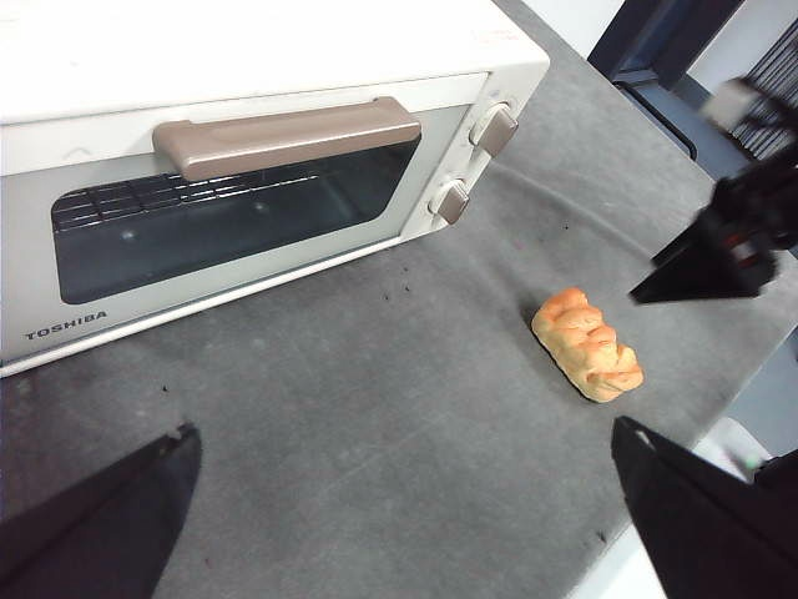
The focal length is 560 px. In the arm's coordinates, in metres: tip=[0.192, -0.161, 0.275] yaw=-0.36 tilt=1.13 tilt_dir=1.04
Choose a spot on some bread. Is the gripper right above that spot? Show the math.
Bread: pixel (600, 365)
Going straight down, the gripper lands: below the image
Gap right in the image ≈ 0.249 m
Gap up in the image ≈ 0.225 m
Image right, in the arm's axes = (cos(yaw), sin(yaw)) = (cos(-0.36), sin(-0.36)) = (0.936, -0.352)
Image up, in the arm's axes = (-sin(yaw), cos(yaw)) = (0.352, 0.936)
Move = gap right × image right + gap up × image up = 0.249 × (0.936, -0.352) + 0.225 × (0.352, 0.936) = (0.312, 0.123) m
New position = tip + move = (0.192, -0.161) + (0.312, 0.123) = (0.504, -0.038) m
Length of the move = √(0.312² + 0.123²) = 0.335 m
Lined up (within 0.02 m)? 0.335 ≥ 0.02, so no
